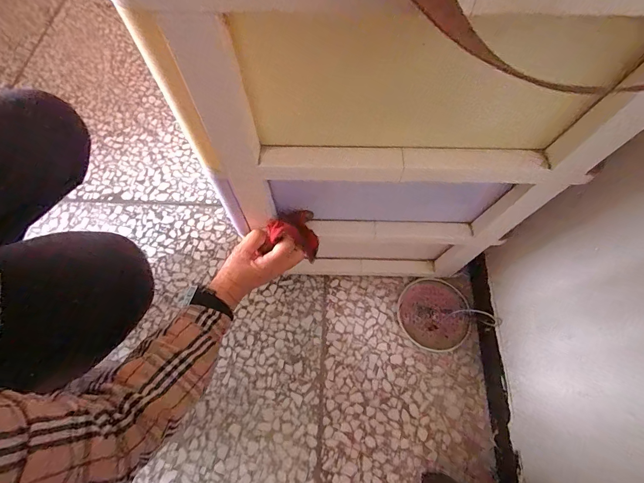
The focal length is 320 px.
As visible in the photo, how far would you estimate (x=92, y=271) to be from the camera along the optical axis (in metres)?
0.398

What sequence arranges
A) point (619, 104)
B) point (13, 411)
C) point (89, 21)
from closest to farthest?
1. point (13, 411)
2. point (619, 104)
3. point (89, 21)

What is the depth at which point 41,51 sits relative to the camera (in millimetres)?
935

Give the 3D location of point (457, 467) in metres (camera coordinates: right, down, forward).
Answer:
(0.228, 0.380, 0.543)

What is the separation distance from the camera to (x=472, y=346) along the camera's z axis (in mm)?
612

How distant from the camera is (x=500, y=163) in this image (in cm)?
34.0

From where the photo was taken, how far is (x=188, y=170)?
0.788 meters

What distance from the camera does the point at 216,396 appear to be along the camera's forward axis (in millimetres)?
593

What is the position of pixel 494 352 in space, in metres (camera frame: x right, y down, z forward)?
(0.319, 0.205, 0.598)

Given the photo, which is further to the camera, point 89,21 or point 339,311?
point 89,21

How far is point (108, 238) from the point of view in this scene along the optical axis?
0.411 meters

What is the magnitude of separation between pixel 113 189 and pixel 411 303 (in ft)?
2.389

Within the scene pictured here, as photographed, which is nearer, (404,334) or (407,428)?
(407,428)

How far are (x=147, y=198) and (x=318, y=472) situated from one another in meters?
0.672

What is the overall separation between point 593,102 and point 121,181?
2.842 feet

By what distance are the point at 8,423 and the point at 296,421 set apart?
44.8 centimetres

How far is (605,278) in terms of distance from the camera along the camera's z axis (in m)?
0.369

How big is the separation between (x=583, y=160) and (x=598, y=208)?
100 mm

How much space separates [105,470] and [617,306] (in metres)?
0.533

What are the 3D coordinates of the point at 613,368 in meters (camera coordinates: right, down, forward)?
(0.334, 0.146, 0.370)

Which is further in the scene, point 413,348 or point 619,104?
point 413,348

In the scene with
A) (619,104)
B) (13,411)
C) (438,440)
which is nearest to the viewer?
(13,411)

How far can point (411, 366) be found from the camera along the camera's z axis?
2.008ft
